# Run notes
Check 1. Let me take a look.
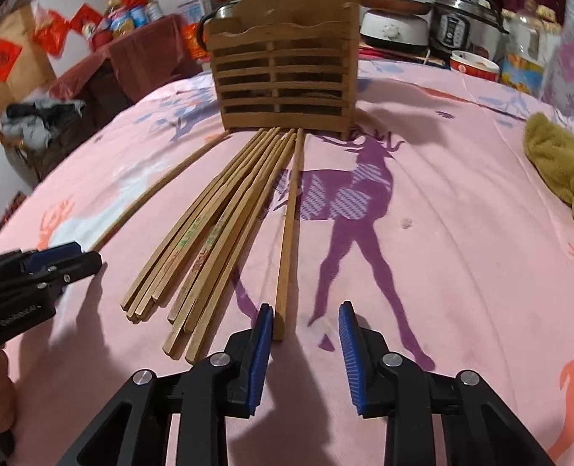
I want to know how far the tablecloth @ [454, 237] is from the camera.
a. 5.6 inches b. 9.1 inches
a.
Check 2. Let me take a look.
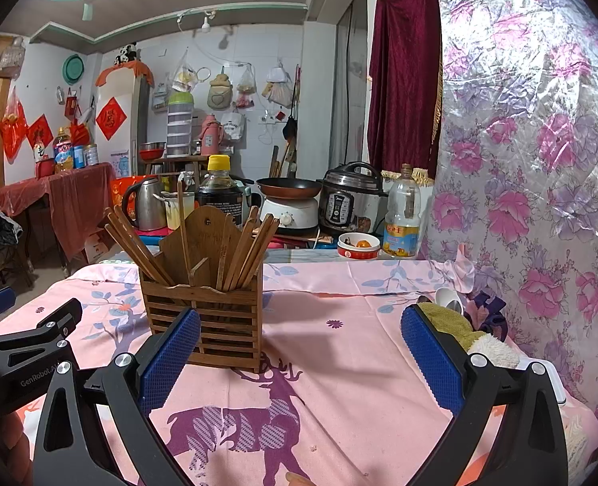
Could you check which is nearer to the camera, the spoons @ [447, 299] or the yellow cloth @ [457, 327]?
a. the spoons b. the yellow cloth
b.
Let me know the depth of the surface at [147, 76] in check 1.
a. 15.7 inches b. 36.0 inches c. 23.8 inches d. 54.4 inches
d.
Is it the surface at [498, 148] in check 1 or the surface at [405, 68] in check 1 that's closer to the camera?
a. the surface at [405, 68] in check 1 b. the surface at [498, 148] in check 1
b.
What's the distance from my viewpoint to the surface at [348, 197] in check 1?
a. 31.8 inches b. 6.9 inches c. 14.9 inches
b.
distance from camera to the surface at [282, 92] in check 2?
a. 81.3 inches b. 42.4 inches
a.
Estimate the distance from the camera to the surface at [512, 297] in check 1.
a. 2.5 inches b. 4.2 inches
b.
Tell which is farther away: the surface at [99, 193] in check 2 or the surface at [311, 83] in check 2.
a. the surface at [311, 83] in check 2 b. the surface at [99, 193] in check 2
a.
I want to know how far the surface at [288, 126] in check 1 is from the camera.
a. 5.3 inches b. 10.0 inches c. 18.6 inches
b.
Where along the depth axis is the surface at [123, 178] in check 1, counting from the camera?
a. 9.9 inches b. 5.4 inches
a.
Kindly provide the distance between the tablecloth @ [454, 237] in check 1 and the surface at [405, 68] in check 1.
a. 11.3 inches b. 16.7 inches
b.
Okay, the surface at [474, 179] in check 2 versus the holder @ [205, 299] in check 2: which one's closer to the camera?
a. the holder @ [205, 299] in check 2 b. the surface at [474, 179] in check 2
a.
